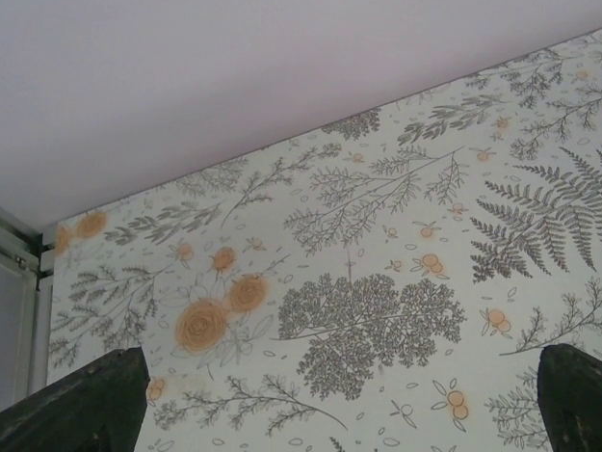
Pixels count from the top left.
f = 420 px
The gripper's remaining advance to be level with the floral cloth seen at <343, 280> is 193mm.
The lateral shift required before the jaws line up with the floral cloth seen at <343, 280> is 4mm to the right.
